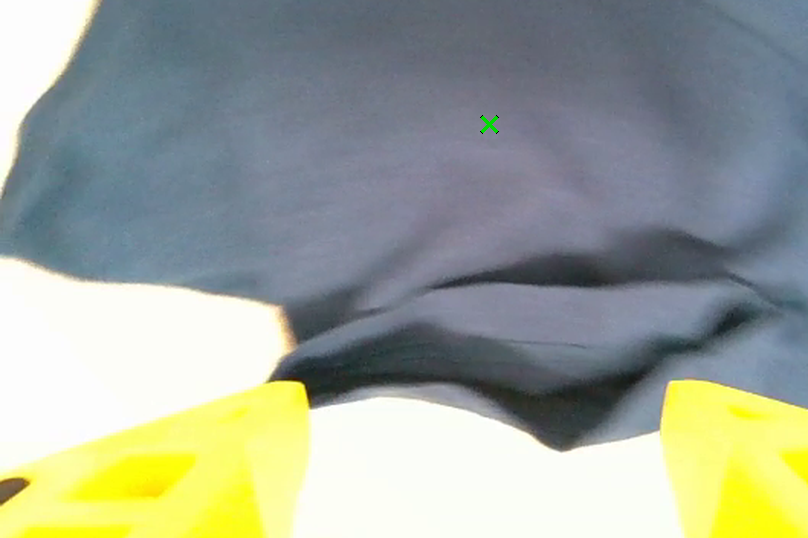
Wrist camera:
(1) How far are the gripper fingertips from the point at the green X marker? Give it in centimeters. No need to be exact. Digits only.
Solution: 10
